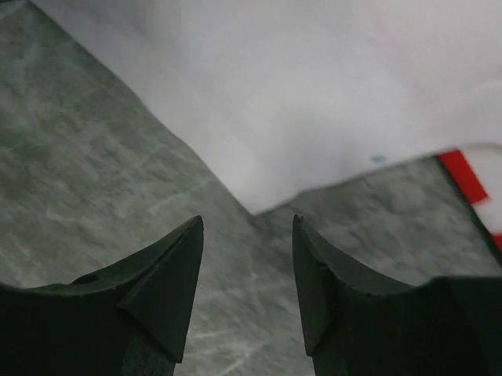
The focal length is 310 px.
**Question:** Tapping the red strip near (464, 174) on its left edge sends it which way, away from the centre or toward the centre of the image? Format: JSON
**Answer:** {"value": "away from the centre"}

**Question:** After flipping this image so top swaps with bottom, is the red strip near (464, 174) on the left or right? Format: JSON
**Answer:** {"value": "right"}

